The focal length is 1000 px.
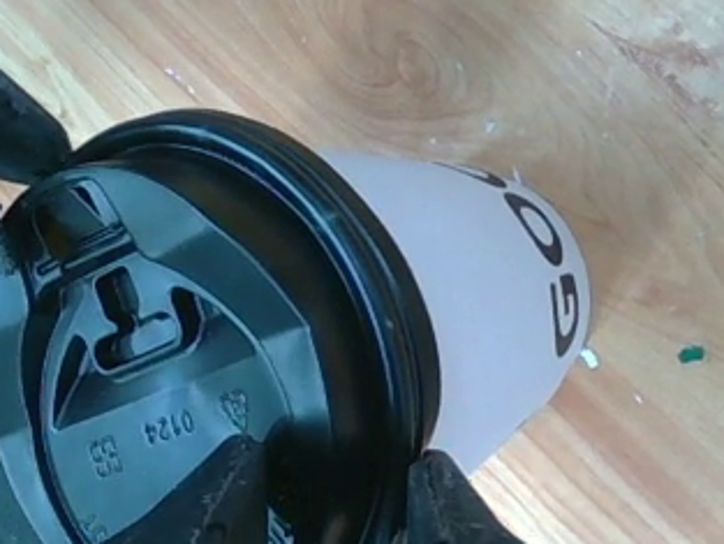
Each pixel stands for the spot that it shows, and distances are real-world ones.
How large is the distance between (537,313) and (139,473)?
8.6cm

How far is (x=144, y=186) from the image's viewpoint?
148 mm

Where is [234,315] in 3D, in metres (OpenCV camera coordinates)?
(-0.018, 0.007, 0.144)

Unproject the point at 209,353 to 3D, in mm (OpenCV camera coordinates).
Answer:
(-23, 12, 151)

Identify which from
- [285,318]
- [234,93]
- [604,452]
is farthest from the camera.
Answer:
[234,93]

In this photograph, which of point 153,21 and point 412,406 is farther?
point 153,21

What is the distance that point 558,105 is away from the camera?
0.236m

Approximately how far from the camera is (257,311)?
0.142 m

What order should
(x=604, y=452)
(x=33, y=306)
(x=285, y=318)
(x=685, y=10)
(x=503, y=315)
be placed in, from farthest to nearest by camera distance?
(x=604, y=452), (x=685, y=10), (x=503, y=315), (x=33, y=306), (x=285, y=318)

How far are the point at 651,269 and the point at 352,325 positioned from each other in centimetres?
11.0

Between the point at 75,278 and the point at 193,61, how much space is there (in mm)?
149

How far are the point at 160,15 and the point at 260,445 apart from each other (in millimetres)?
193

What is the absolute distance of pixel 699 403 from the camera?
227 mm

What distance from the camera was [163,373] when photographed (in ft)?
0.513

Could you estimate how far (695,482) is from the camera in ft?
0.752

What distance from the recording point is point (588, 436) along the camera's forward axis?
242mm

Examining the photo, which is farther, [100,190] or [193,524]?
[100,190]

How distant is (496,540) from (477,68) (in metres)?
0.166

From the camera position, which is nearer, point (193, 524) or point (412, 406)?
point (193, 524)

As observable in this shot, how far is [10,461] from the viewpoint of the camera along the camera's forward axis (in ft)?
0.571

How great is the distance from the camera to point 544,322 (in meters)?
0.206

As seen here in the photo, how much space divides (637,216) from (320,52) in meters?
0.097

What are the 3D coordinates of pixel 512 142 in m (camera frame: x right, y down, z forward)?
(0.037, -0.031, 0.244)
